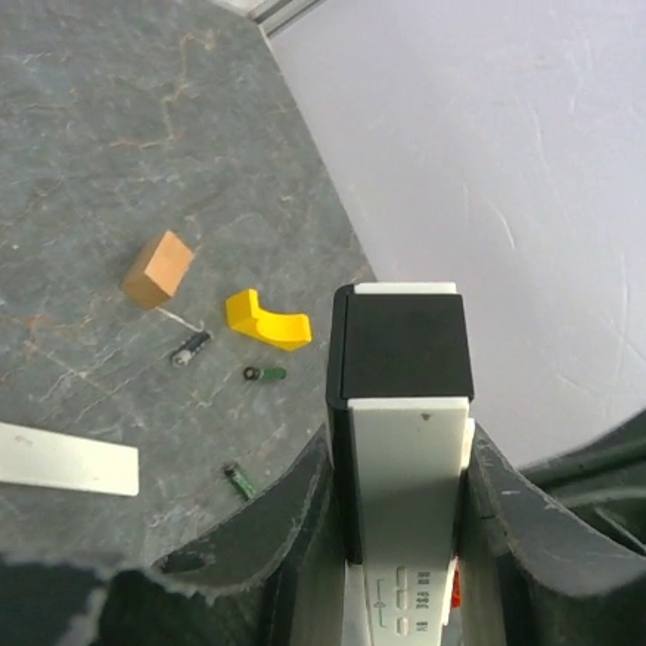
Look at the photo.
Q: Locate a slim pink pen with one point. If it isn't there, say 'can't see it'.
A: can't see it
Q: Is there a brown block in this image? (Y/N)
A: Y
